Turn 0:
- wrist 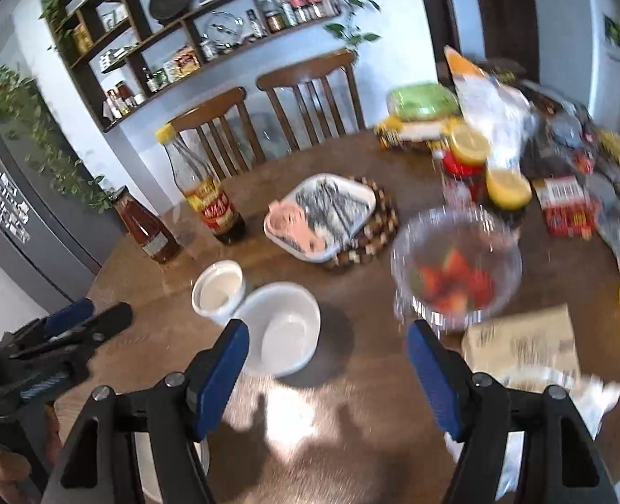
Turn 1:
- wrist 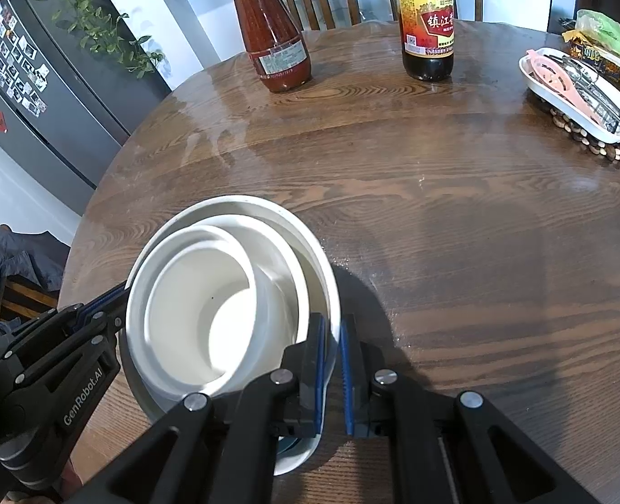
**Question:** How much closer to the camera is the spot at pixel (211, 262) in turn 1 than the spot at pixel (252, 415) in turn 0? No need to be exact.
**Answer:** 13 cm

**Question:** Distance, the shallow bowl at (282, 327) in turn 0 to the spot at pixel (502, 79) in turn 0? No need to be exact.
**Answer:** approx. 248 cm

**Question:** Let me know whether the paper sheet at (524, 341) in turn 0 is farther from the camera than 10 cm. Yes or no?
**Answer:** yes

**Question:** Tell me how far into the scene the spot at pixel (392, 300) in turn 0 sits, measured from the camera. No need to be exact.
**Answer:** approx. 32 cm

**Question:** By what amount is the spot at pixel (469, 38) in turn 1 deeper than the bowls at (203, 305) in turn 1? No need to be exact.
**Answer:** approx. 13 cm

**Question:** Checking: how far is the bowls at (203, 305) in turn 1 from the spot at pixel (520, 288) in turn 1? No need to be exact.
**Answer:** approx. 21 cm

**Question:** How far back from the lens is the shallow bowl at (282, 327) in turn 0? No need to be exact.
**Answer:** approx. 34 cm

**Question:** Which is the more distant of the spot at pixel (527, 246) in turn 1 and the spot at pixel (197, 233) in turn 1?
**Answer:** the spot at pixel (527, 246) in turn 1

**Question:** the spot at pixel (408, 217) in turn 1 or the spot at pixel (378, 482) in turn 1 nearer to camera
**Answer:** the spot at pixel (378, 482) in turn 1

